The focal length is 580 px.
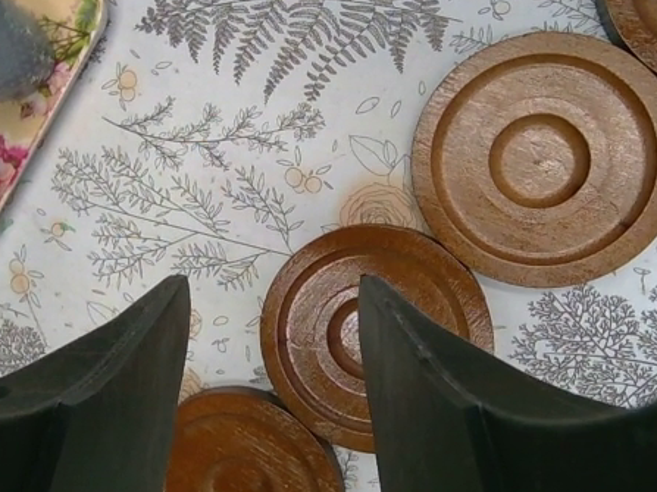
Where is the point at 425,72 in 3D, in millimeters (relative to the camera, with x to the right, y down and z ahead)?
(45, -81, 268)

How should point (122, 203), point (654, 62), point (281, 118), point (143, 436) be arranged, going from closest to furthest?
point (143, 436)
point (654, 62)
point (281, 118)
point (122, 203)

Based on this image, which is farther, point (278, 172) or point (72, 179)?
point (72, 179)

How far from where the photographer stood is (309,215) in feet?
0.938

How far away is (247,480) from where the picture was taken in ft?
0.991

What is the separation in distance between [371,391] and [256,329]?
0.567 feet

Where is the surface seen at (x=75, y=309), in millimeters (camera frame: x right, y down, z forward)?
(-143, 36, 317)

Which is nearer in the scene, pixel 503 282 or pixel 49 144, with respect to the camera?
pixel 503 282

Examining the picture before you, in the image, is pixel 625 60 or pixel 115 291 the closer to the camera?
pixel 625 60

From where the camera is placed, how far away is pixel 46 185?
312 mm

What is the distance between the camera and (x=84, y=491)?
7.0 centimetres

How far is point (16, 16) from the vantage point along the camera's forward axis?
25.9 centimetres

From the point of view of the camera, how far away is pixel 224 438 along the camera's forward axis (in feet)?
0.979

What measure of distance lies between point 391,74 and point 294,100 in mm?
48

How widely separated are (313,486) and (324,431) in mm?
30

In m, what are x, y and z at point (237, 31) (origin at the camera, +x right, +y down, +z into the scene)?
(-0.046, -0.108, 0.282)

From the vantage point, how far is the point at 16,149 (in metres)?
0.309

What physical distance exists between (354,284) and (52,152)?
184 mm

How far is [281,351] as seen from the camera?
287 mm

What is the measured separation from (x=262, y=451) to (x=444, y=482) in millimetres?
237

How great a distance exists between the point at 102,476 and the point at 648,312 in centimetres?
25.2

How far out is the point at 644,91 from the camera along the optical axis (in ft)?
0.795

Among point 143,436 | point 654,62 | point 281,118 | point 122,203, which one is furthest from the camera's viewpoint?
point 122,203
